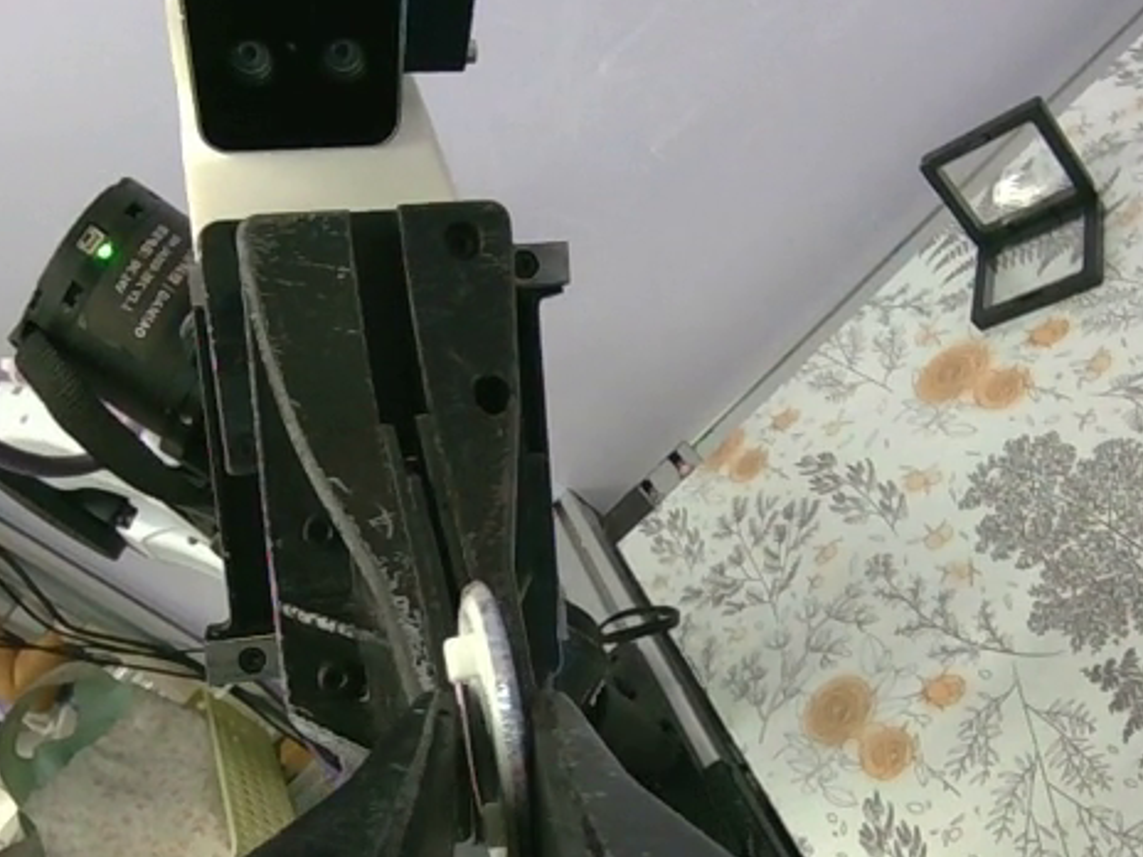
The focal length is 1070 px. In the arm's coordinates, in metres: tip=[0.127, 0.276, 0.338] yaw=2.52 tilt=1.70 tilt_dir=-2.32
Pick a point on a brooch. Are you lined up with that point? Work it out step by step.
Brooch: pixel (491, 693)
Where the gripper would land if lowered straight down: (492, 709)
Offset right in the image: about 0.006 m
Offset up in the image: about -0.005 m
Image right, in the arm's axes = (cos(yaw), sin(yaw)) = (cos(2.52), sin(2.52)) = (-0.813, 0.582)
Image up, in the arm's axes = (-sin(yaw), cos(yaw)) = (-0.582, -0.813)
Move = offset right * image right + offset up * image up = 0.006 * (-0.813, 0.582) + (-0.005) * (-0.582, -0.813) = (-0.002, 0.008) m
Goal = tip + move = (0.127, 0.276) + (-0.002, 0.008) = (0.125, 0.284) m
Length of the move = sqrt((-0.002)^2 + 0.008^2) = 0.008 m
Lined up (within 0.02 m)? 0.008 < 0.02, so yes
